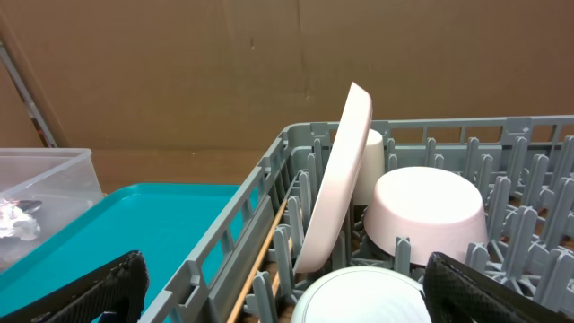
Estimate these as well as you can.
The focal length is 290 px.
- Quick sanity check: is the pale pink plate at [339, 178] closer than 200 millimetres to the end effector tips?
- Yes
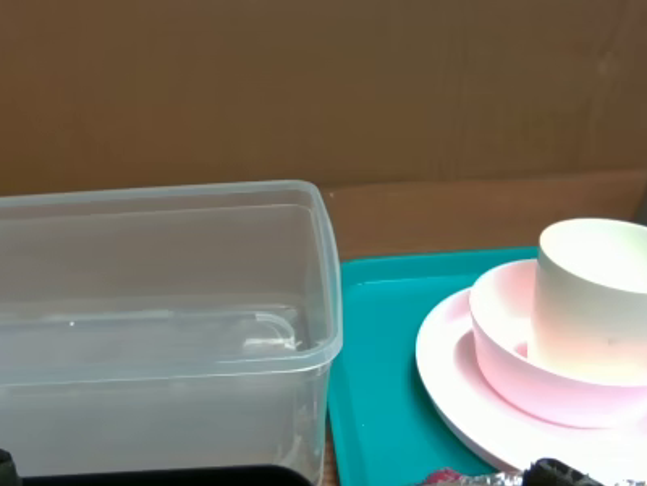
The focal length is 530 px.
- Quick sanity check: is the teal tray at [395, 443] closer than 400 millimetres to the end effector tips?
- Yes
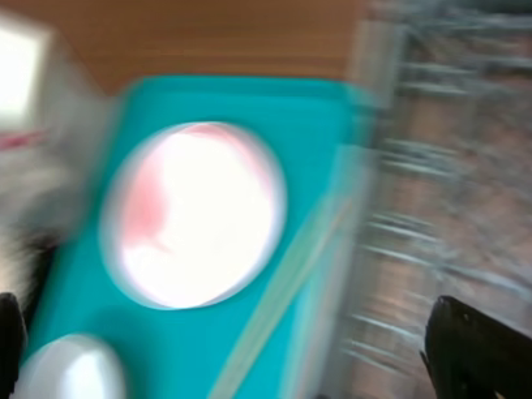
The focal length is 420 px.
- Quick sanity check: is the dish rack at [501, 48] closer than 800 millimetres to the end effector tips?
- Yes
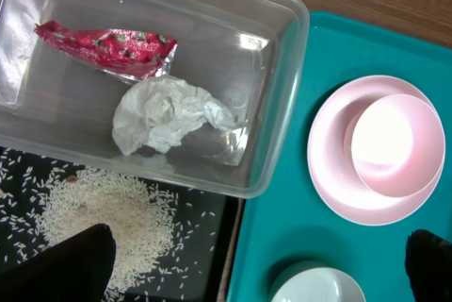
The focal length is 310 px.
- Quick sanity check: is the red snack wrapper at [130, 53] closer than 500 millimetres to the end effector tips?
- Yes
